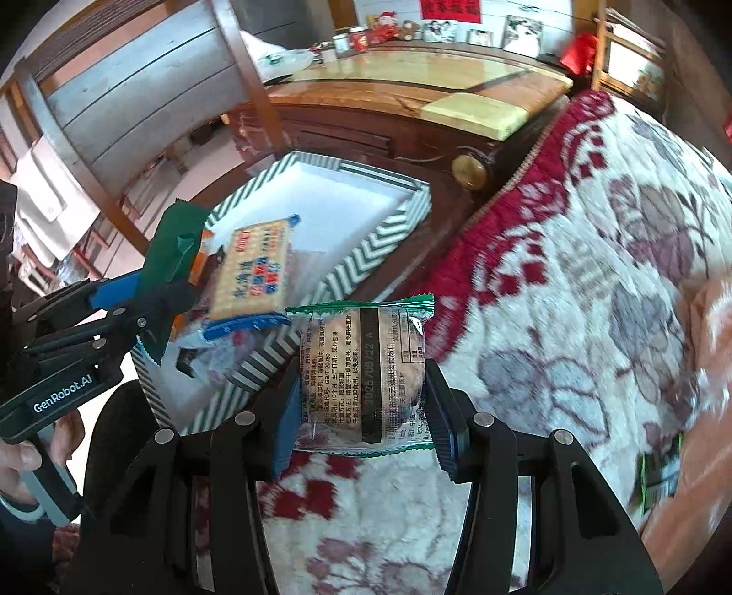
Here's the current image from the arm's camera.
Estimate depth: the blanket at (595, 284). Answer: Approx. 21.2 centimeters.
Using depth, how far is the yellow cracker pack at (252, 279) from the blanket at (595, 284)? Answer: Approx. 31.6 centimeters.
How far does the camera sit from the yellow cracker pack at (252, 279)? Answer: Approx. 19.9 centimeters.
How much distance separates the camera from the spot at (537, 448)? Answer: Approx. 6.5 centimeters.
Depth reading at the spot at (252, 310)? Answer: Approx. 18.2 centimeters.
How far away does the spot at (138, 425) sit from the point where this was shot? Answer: Approx. 18.0 centimeters.
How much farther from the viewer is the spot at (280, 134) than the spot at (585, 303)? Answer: Approx. 24.0 centimeters.
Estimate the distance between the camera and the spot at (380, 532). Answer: Approx. 14.7 centimeters.
